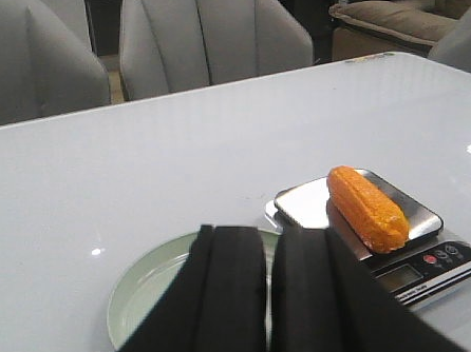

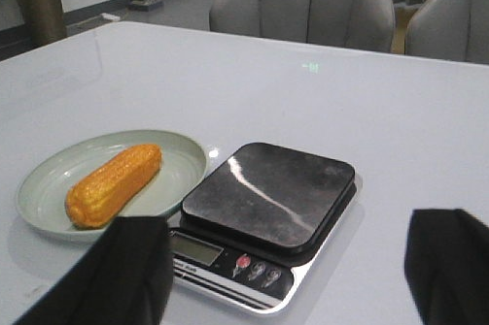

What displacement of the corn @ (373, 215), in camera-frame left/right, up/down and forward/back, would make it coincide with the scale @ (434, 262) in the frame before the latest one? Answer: right by 0.062 metres / down by 0.048 metres / forward by 0.022 metres
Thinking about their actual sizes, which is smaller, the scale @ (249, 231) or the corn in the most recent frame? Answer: the corn
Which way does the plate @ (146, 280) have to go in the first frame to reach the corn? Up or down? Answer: up
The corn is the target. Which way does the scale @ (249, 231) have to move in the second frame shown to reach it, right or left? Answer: left
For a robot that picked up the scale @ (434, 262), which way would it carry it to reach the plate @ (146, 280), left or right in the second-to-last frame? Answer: left
